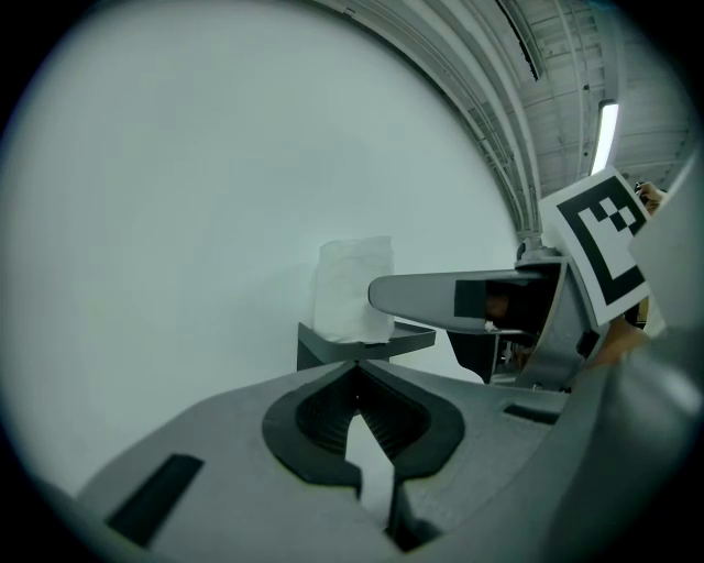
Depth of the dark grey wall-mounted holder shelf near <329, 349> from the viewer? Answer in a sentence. The depth at the dark grey wall-mounted holder shelf near <329, 349> is 0.133 m.
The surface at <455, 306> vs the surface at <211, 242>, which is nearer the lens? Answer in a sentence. Between the surface at <455, 306> and the surface at <211, 242>, the one that comes first in depth is the surface at <455, 306>.
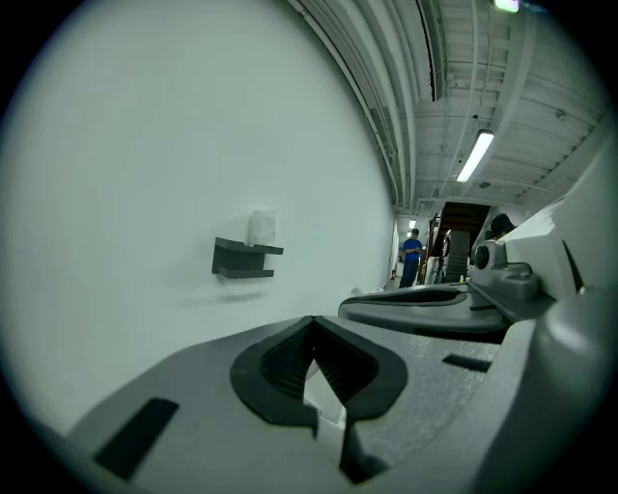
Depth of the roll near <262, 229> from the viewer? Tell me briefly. The depth at the roll near <262, 229> is 0.383 m.
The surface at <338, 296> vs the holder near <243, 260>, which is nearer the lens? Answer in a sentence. Between the surface at <338, 296> and the holder near <243, 260>, the one that comes first in depth is the holder near <243, 260>.
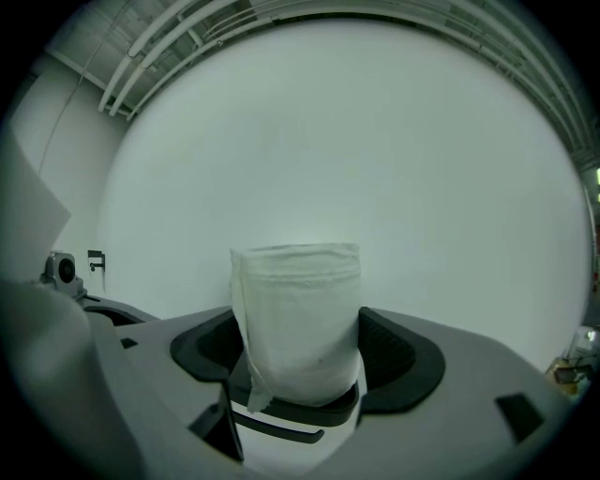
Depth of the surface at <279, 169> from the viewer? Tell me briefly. The depth at the surface at <279, 169> is 0.177 m.
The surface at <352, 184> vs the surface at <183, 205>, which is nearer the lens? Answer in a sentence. Between the surface at <352, 184> and the surface at <183, 205>, the one that comes first in depth is the surface at <352, 184>.
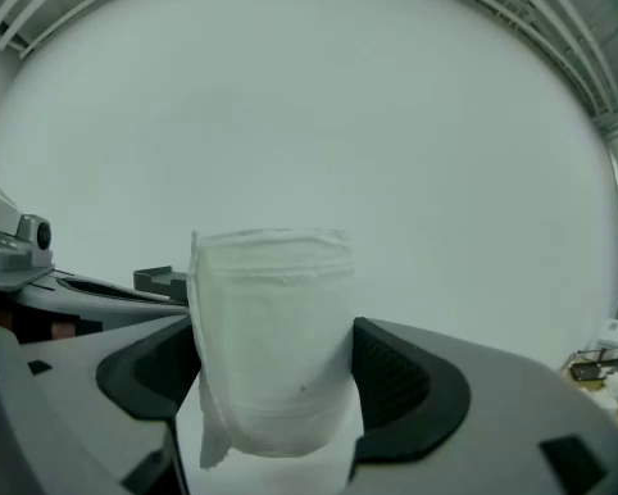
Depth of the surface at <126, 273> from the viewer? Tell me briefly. The depth at the surface at <126, 273> is 0.247 m.
